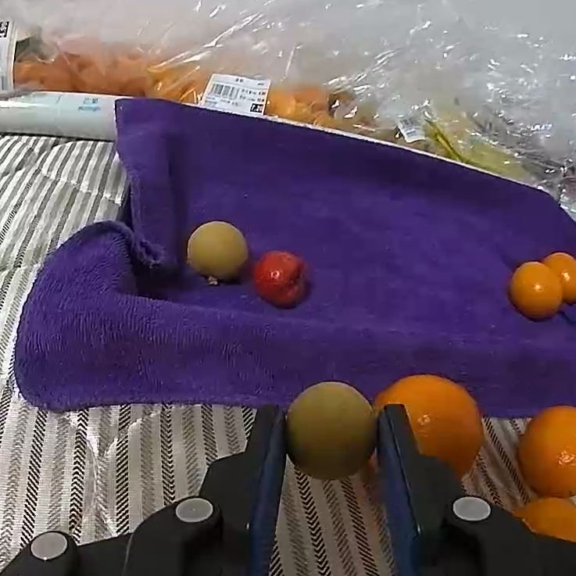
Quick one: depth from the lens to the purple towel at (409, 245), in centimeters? 30.2cm.
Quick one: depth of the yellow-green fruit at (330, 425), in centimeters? 11.1cm.
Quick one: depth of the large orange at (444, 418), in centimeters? 15.2cm.
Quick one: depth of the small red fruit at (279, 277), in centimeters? 21.0cm.
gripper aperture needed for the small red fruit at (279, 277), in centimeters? 2.6cm.
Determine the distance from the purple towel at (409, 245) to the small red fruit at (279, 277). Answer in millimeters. 119mm.
